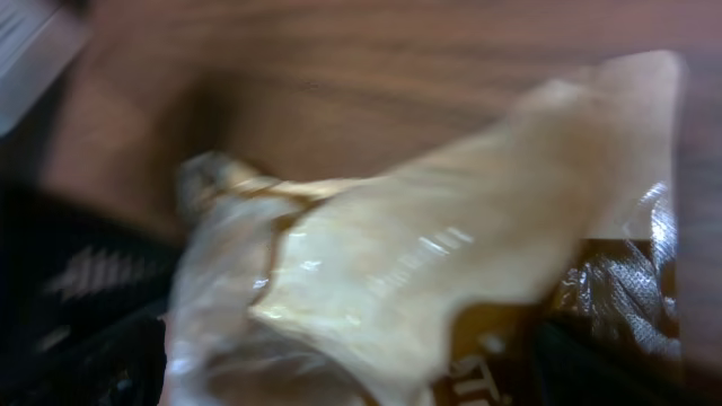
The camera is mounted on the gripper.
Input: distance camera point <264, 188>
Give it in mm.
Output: 153 mm.
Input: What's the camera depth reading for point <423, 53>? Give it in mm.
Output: 123 mm.
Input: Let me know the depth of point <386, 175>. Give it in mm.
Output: 125 mm.
